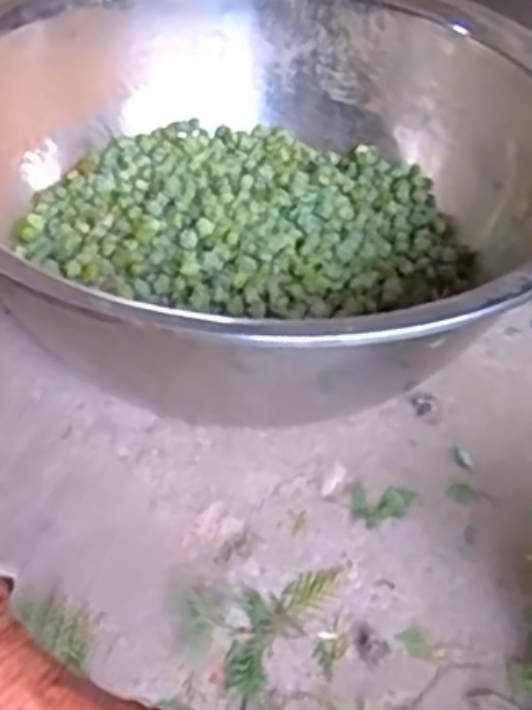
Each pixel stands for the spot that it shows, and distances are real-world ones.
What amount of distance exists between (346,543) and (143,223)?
0.29 m

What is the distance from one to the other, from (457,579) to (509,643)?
0.04 meters

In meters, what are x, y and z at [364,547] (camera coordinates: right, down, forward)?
(0.054, 0.105, 0.529)

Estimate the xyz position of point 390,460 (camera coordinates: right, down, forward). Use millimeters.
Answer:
(75, 62, 572)

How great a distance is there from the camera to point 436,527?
541 millimetres

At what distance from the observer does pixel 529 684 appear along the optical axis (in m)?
0.47

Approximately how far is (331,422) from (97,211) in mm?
252

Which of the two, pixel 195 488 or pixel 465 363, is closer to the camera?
pixel 195 488

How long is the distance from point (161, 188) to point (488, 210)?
251 millimetres

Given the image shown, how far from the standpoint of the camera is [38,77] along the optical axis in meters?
0.69

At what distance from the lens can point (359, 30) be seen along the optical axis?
2.455 ft

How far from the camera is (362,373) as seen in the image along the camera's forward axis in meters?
0.55

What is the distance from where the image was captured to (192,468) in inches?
21.95

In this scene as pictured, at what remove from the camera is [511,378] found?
0.63 meters

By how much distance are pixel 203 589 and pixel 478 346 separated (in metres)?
0.26

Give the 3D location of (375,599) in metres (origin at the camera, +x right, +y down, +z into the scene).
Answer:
(0.057, 0.128, 0.508)

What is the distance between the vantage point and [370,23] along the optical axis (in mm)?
741

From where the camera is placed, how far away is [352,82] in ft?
2.53

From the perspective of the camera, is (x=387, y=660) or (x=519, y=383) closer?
(x=387, y=660)

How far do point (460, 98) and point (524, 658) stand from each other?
421 millimetres

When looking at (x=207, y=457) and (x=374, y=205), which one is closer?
(x=207, y=457)

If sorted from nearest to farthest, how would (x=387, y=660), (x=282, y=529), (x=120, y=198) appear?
(x=387, y=660), (x=282, y=529), (x=120, y=198)

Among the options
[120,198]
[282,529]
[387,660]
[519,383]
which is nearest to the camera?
[387,660]
